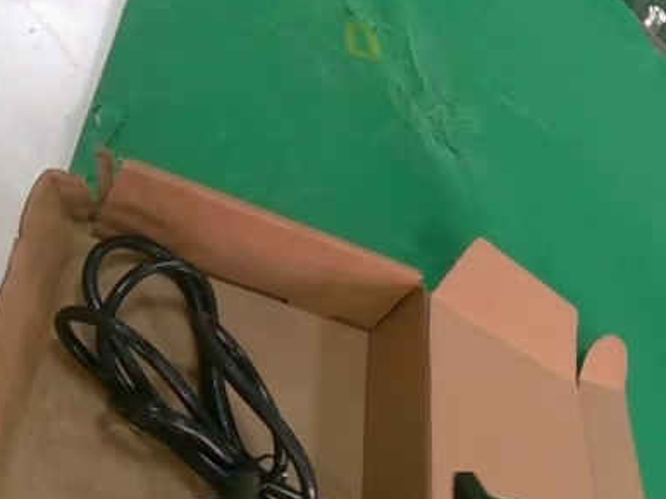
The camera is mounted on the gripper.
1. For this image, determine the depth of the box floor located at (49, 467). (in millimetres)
284 mm from the camera.
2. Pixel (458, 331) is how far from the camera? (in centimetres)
Maybe 38 cm.
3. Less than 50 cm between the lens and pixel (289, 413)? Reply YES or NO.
YES
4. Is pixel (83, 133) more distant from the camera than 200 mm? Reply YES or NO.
YES
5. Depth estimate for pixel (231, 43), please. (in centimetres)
Approximately 45 cm.
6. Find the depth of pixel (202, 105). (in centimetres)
The camera is 42 cm from pixel (202, 105).
